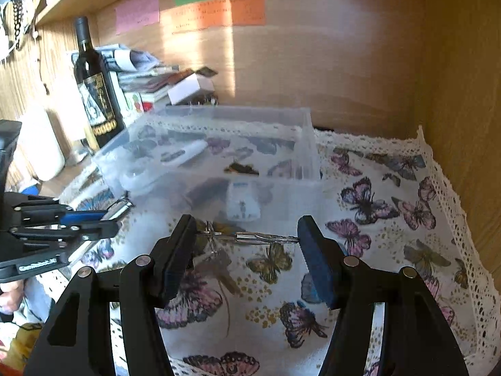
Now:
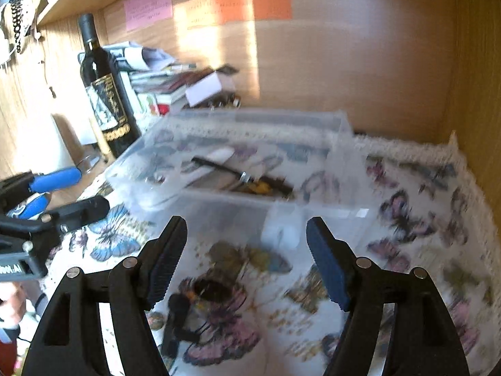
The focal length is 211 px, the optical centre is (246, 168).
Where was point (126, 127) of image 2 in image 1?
[113, 122]
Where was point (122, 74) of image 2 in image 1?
[111, 74]
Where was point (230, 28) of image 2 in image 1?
[211, 33]
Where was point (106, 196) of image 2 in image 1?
[94, 183]
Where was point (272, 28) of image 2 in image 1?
[248, 32]
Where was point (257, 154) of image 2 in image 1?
[230, 147]
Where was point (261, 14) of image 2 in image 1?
[238, 20]
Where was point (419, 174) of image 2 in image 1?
[386, 164]
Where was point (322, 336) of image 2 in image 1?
[282, 304]
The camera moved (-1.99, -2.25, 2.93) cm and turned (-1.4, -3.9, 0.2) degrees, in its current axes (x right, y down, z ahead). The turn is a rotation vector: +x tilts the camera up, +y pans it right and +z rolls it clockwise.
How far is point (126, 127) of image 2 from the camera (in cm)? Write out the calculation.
Same point in image 1: (113, 122)
Lens distortion: too large to triangulate
Depth by eye ≈ 32.5 cm
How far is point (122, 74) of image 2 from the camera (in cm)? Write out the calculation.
Same point in image 1: (111, 74)
Lens distortion: too large to triangulate
Depth by eye ≈ 29.5 cm
